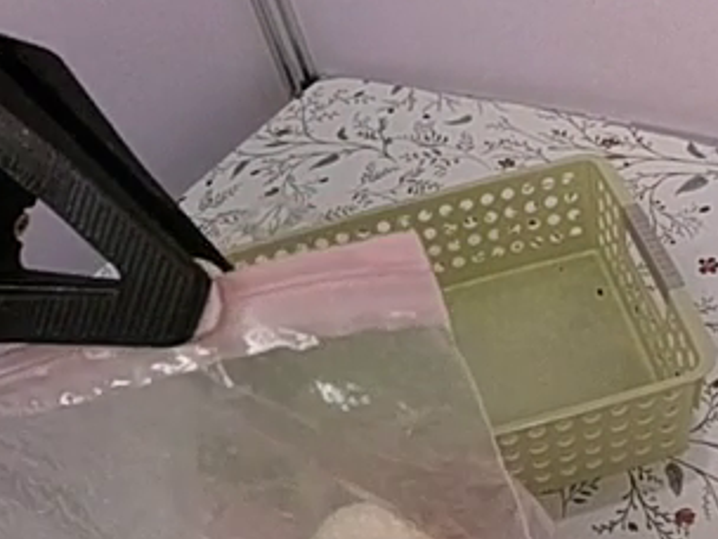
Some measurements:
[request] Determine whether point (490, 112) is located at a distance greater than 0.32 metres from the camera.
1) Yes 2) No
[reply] 1) Yes
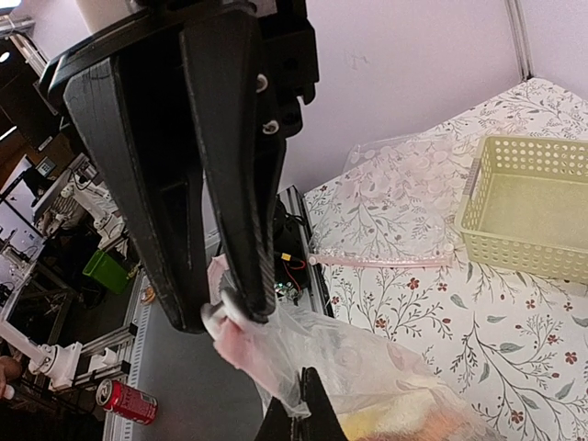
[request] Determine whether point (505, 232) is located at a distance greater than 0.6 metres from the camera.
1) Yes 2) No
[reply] 2) No
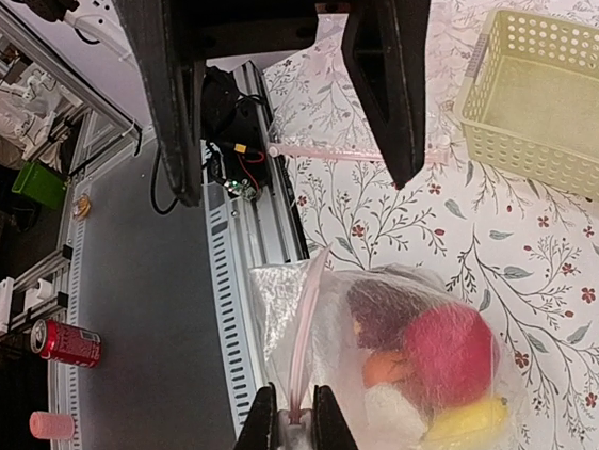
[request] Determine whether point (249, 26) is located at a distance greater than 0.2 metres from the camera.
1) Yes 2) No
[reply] 2) No
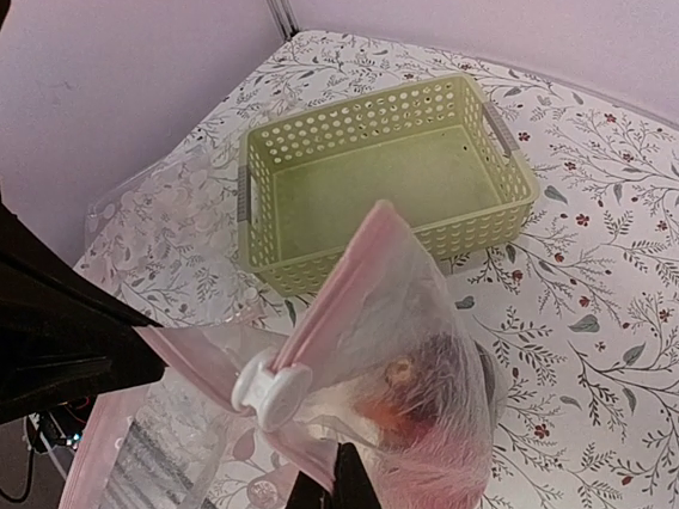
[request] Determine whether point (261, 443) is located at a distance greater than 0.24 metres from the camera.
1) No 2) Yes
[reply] 2) Yes
